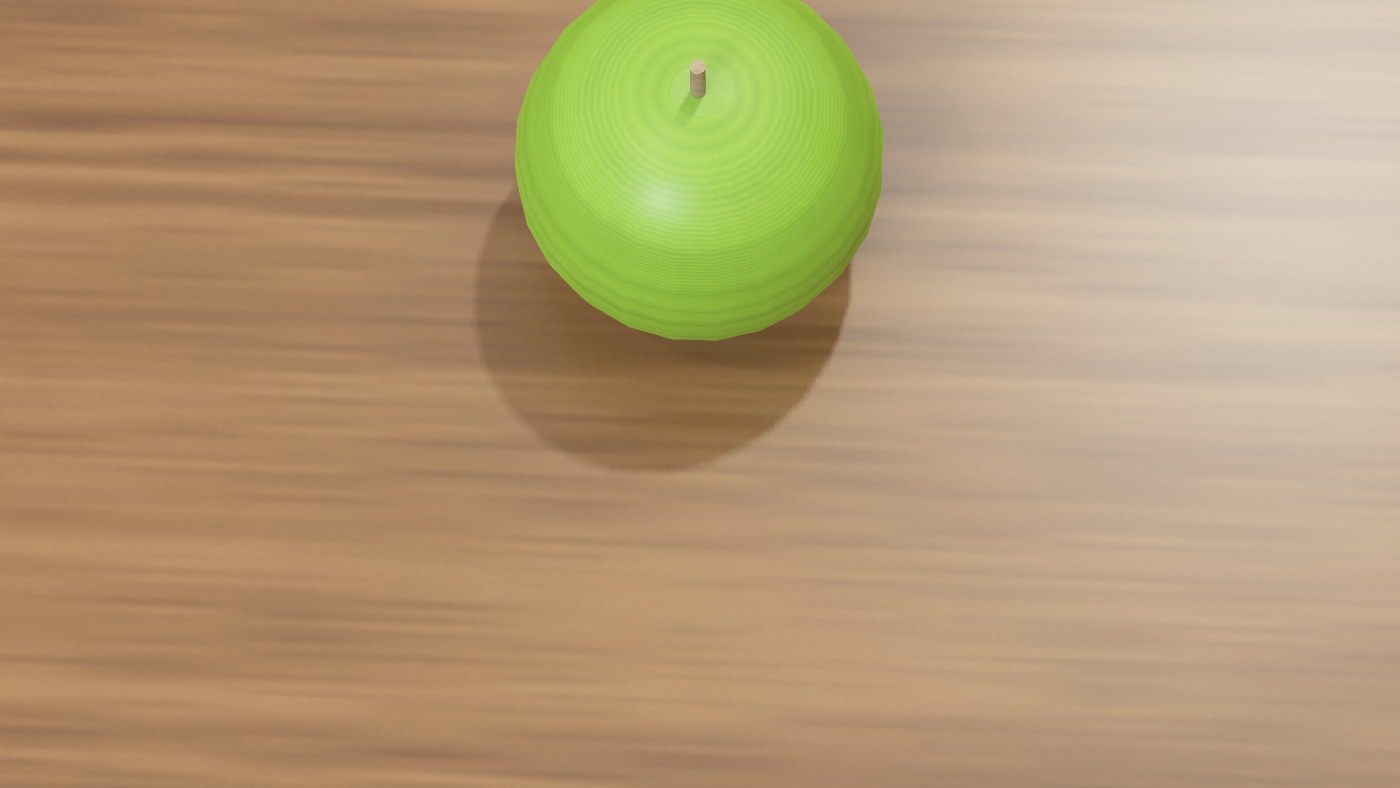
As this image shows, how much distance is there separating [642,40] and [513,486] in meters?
0.082

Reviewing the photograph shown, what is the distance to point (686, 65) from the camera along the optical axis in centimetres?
84.9

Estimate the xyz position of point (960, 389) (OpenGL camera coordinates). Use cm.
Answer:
(4.3, 0.1, -88.9)

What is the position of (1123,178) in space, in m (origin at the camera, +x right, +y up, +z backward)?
(0.072, 0.036, -0.902)

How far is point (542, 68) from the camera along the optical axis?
2.839ft

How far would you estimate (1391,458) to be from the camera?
88.5cm

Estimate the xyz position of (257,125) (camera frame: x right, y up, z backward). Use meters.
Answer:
(-0.075, 0.046, -0.906)

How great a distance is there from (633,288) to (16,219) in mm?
115

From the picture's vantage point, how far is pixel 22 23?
0.912 metres

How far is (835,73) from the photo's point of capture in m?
0.858

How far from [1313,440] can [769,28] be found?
0.117m

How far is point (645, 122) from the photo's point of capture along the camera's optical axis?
84.7 cm

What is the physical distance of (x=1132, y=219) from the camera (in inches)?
35.40

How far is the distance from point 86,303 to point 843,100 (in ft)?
0.446

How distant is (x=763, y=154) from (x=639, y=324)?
0.039 m

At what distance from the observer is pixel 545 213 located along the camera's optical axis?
0.860m

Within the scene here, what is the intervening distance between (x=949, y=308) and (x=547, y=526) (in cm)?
7.7

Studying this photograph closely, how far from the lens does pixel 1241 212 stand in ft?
2.951
